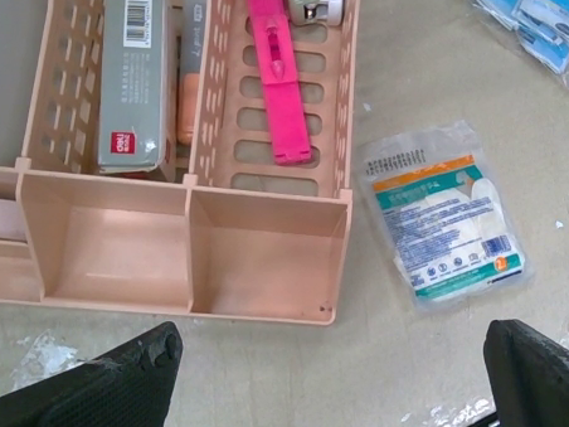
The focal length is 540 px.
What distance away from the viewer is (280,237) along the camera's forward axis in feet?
1.195

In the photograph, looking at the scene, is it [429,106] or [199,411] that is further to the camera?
[429,106]

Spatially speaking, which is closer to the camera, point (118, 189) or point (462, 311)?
point (118, 189)

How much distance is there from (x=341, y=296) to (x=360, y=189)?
75mm

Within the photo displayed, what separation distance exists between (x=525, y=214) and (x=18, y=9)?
1.113ft

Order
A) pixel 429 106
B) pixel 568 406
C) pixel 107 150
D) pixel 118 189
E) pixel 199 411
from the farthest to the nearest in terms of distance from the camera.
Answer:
pixel 429 106, pixel 199 411, pixel 107 150, pixel 118 189, pixel 568 406

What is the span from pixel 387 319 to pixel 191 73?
8.10 inches

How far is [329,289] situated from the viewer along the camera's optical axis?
337 millimetres

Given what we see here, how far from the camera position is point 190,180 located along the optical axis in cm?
28.5

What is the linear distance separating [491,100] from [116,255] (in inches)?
11.12

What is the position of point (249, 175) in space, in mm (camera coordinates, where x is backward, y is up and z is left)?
(-376, 25, 22)

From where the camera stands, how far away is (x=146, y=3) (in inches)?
13.37

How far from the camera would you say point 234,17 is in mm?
397

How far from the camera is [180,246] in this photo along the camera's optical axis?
340 mm

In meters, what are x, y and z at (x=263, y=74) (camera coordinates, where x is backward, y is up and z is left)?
(-0.377, 0.093, 0.012)

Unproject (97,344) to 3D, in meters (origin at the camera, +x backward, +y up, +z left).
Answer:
(-0.352, -0.082, 0.114)

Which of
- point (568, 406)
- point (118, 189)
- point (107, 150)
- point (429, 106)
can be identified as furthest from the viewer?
point (429, 106)

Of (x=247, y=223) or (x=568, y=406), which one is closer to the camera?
(x=568, y=406)

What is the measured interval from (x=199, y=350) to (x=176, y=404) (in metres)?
0.035

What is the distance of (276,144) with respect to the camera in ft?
1.213

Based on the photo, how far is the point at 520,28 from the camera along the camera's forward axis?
0.395m

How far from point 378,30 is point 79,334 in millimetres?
293

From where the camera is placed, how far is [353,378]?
346mm
